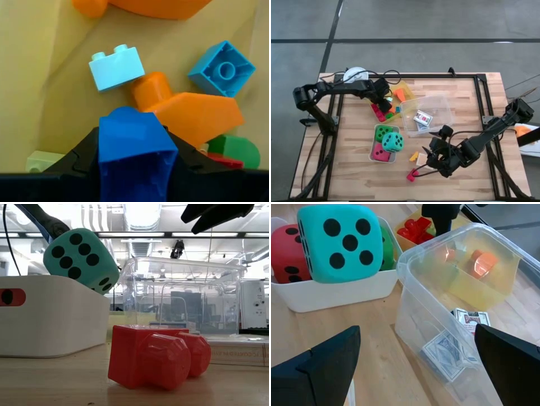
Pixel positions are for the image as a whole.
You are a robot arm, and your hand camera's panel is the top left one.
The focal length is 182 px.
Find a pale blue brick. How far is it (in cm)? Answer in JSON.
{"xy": [118, 67], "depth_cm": 11.9}
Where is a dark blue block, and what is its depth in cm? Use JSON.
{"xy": [134, 143], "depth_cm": 8.1}
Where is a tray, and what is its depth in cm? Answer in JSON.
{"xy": [18, 95], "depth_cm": 14.6}
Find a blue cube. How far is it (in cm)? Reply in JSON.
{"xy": [222, 70], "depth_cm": 14.0}
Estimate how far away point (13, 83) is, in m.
0.15
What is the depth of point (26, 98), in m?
0.15
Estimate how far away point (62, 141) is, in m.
0.15
